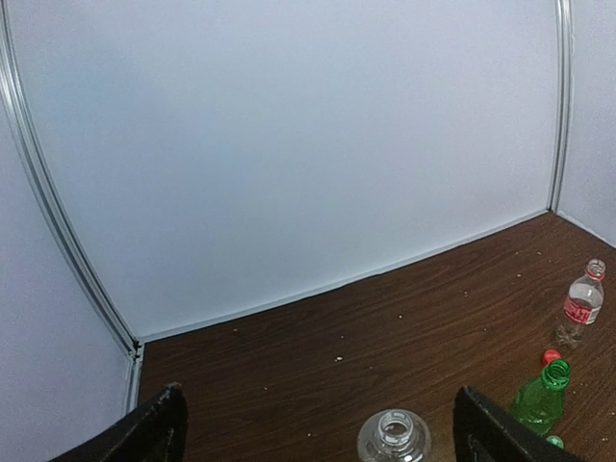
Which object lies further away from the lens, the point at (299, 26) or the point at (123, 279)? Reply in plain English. The point at (123, 279).
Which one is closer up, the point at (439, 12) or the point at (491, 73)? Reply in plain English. It looks like the point at (439, 12) is nearer.
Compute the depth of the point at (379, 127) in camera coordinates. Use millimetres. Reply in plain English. Around 568 mm.
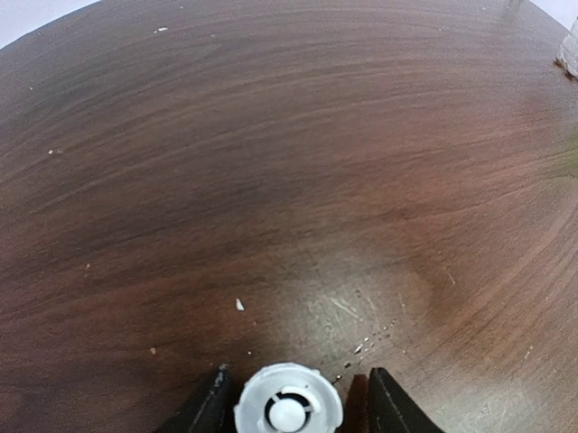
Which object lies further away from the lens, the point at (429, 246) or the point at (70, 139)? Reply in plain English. The point at (70, 139).
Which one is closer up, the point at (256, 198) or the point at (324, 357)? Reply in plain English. It looks like the point at (324, 357) is nearer.
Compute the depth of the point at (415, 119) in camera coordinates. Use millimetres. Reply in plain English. Around 161 mm.
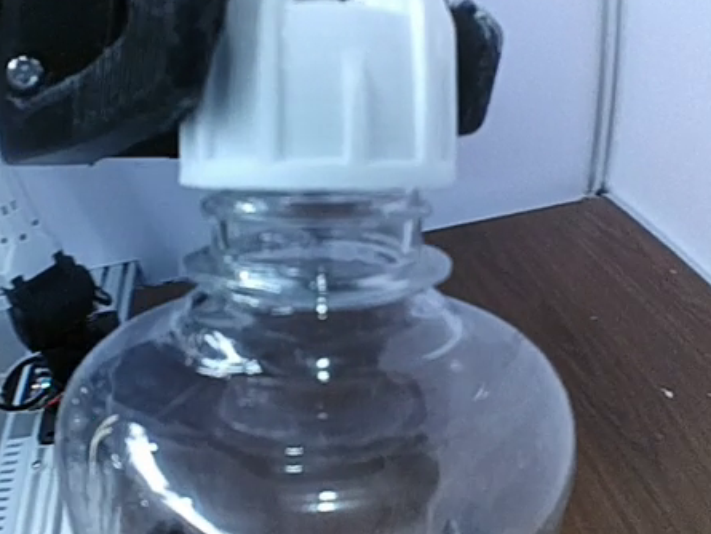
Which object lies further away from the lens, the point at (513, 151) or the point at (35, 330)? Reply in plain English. The point at (513, 151).
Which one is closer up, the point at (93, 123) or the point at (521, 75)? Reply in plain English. It looks like the point at (93, 123) is nearer.
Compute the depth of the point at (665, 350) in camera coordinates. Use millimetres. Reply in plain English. Around 505 mm.
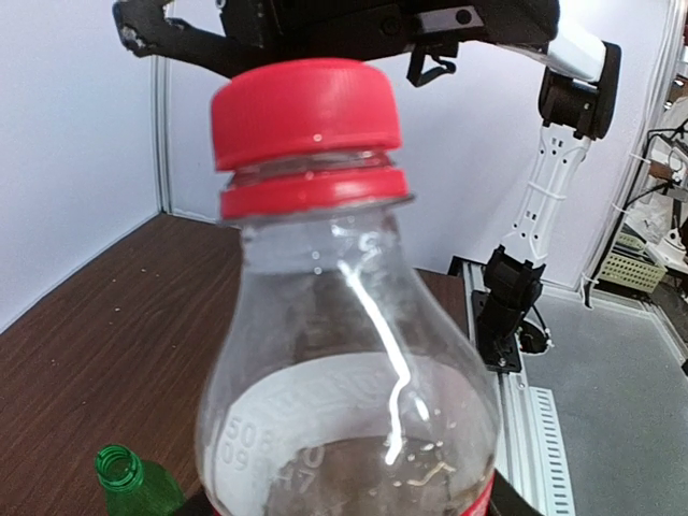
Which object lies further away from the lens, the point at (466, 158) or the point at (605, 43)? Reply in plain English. The point at (466, 158).
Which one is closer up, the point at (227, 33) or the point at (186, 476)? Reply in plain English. It looks like the point at (227, 33) is nearer.
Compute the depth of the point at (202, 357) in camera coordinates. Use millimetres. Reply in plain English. Around 440 mm.
